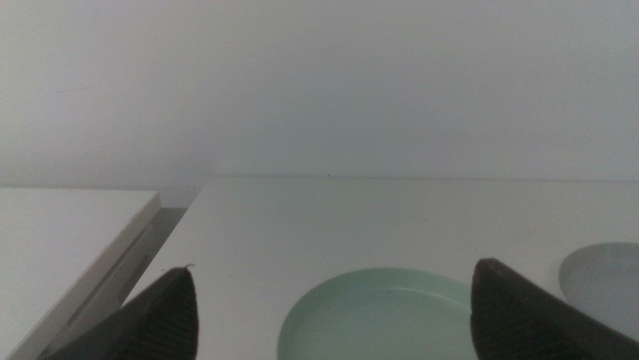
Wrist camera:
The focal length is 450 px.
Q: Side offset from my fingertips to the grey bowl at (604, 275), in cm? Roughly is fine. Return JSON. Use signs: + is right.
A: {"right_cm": 27}
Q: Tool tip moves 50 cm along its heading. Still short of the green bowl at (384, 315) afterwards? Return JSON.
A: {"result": false}
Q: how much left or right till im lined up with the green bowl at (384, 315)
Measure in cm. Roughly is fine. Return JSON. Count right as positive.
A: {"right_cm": 5}
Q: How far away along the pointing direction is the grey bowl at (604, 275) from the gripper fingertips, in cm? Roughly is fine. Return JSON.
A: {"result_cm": 27}
